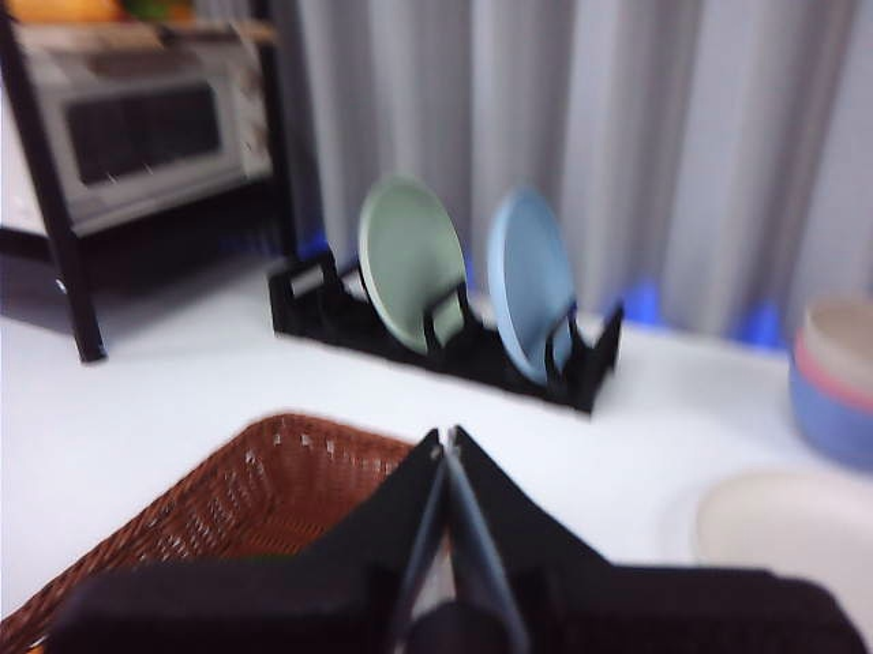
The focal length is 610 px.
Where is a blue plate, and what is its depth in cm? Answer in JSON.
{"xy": [528, 265], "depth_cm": 67.3}
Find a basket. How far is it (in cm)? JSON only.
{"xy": [287, 480], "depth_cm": 49.5}
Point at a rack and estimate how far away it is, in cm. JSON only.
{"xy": [325, 314], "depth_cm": 76.0}
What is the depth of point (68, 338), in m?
0.743
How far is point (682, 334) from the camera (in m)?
0.812
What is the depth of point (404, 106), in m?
0.851
